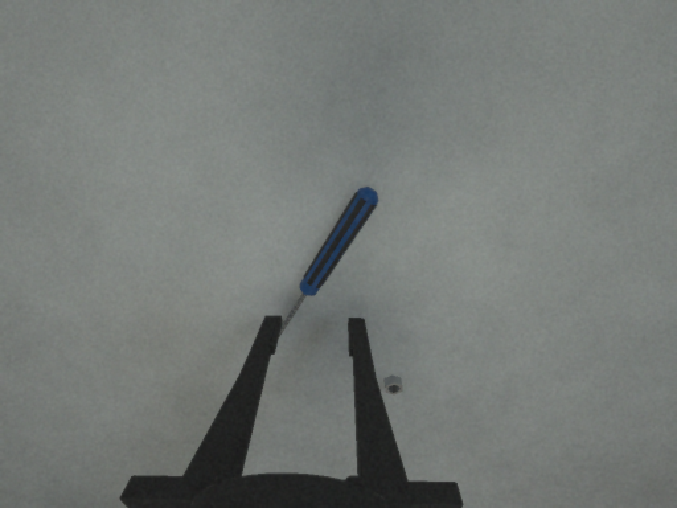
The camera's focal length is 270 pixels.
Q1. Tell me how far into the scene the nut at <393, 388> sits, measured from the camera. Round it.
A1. 21 centimetres

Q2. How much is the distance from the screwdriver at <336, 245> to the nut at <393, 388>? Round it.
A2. 14 centimetres

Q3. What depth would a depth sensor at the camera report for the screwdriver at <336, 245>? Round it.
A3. 14 centimetres

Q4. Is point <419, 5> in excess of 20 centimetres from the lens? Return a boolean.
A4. False

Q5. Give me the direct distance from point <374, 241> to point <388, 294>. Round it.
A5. 4 centimetres

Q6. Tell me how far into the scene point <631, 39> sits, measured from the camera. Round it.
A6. 11 centimetres

